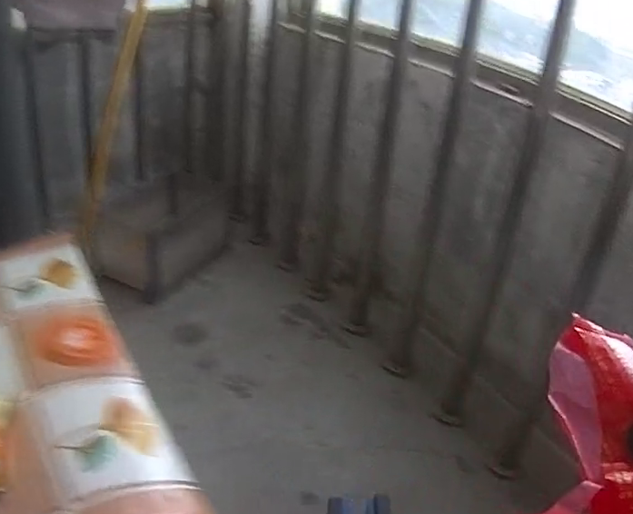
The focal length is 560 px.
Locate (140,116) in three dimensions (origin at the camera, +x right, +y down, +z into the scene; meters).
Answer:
(-0.500, -0.420, 1.521)

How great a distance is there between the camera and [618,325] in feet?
2.54

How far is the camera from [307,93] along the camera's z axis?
1.19m

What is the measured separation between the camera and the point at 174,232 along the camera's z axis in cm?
122.6

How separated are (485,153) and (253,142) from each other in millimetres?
688

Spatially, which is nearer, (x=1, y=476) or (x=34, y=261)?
(x=1, y=476)

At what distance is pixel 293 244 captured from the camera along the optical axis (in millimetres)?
1377

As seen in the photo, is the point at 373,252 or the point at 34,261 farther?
the point at 373,252

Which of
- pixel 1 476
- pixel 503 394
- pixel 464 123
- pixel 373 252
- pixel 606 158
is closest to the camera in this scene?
pixel 1 476

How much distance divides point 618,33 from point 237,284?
968mm

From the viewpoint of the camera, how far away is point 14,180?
871 millimetres

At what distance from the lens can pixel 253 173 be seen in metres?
1.46

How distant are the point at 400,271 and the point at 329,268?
0.23m

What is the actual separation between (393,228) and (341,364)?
28.6 cm

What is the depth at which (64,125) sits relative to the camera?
1.41 metres

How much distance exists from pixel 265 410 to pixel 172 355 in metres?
0.24

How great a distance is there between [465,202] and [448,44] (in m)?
0.29

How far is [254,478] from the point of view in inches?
32.58

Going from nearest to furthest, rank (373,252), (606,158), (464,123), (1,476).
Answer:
1. (1,476)
2. (606,158)
3. (464,123)
4. (373,252)

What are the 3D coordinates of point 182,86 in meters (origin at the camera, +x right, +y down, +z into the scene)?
(-0.391, -0.514, 1.563)

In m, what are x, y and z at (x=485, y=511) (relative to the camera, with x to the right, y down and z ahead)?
(0.271, 0.398, 0.790)

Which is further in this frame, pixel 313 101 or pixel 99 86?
pixel 99 86

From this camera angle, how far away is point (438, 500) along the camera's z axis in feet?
2.65
